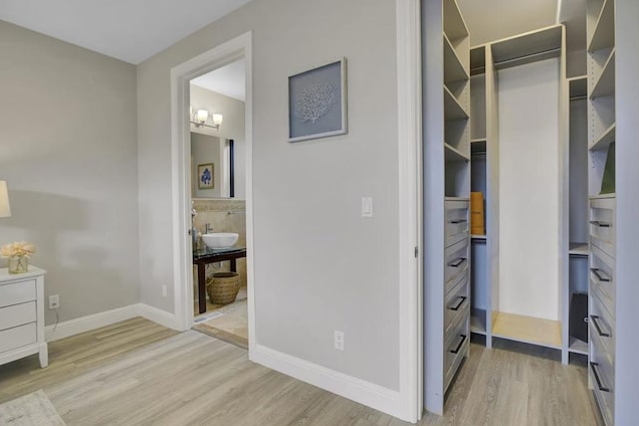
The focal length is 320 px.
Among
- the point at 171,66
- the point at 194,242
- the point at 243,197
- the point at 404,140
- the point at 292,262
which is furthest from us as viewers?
the point at 243,197

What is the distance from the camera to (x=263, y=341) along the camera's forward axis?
223cm

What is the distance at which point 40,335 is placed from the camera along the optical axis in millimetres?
2197

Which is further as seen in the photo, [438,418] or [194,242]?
[194,242]

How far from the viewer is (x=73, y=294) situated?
2.78m

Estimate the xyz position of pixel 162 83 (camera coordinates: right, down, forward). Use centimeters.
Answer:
(-143, -117, 292)

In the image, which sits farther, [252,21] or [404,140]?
[252,21]

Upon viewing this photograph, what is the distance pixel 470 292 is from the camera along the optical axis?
2.72m

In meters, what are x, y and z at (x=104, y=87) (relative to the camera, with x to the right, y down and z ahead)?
(-1.97, -1.15, 2.97)

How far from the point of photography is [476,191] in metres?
2.76

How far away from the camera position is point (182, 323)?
112 inches

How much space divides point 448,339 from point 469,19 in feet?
7.40

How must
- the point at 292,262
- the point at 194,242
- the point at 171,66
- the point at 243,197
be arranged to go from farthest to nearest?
the point at 243,197 → the point at 194,242 → the point at 171,66 → the point at 292,262

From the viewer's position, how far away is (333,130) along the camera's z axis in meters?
1.84

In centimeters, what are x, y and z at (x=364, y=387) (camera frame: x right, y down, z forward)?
(25, 96, 177)

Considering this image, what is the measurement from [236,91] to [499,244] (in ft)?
11.2

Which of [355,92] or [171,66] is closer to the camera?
[355,92]

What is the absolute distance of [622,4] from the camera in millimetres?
1193

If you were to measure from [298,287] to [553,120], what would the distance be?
2426 mm

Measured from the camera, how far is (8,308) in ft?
6.71

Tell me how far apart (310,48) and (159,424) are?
2209 millimetres

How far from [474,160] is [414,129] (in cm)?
150

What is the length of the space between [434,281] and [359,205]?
56cm
